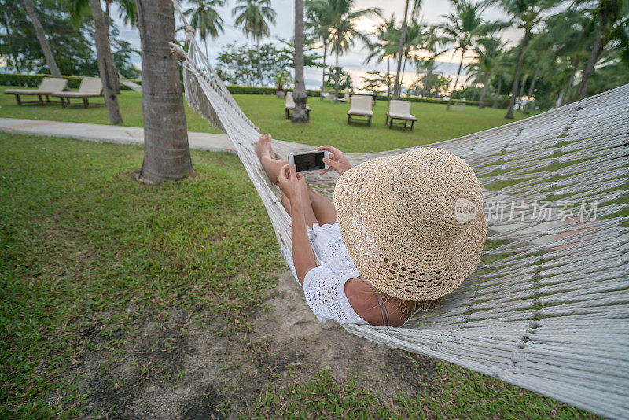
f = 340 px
| distance between the white lace dress at (329, 277) and the straw sun hat at (413, 222) (m) | 0.33 |
| camera proximity the white lace dress vs the straw sun hat at (413, 222) | straw sun hat |
| farther object (the spot at (508, 291) | the spot at (171, 343)) | spot at (171, 343) |
| the spot at (64, 335) z distance from camera (m) | 1.40 |
| the spot at (205, 352) depth estimate (m) | 1.39 |
| straight-line distance the spot at (205, 352) to the spot at (171, 343) (m) | 0.15 |
